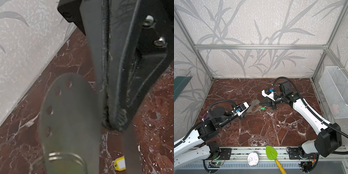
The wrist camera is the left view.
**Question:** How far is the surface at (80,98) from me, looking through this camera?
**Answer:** 12 cm

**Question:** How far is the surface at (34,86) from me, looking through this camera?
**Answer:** 74 cm

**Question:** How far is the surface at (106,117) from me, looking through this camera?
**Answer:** 15 cm

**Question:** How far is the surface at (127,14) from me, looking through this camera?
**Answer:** 14 cm

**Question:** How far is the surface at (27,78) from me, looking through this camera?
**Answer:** 78 cm

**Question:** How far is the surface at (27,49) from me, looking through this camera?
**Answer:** 78 cm

